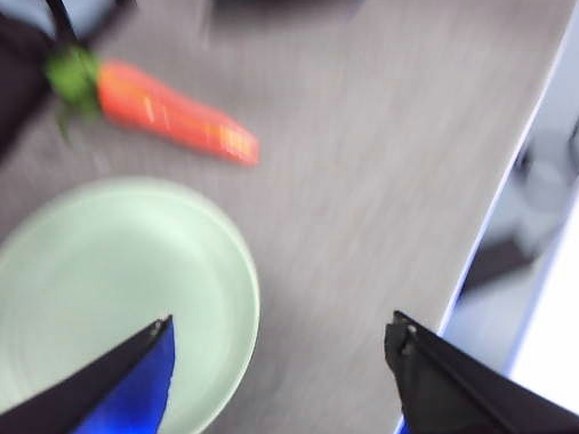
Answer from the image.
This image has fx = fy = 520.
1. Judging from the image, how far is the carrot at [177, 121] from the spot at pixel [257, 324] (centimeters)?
roughly 17.7 centimeters
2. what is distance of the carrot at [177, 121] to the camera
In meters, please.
roughly 0.417 meters
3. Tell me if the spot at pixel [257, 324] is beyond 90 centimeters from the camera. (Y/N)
N
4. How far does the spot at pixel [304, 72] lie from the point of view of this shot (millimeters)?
roughly 461 millimeters
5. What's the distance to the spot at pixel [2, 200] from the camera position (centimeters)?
roughly 42.2 centimeters
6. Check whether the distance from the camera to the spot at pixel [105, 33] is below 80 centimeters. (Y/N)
Y
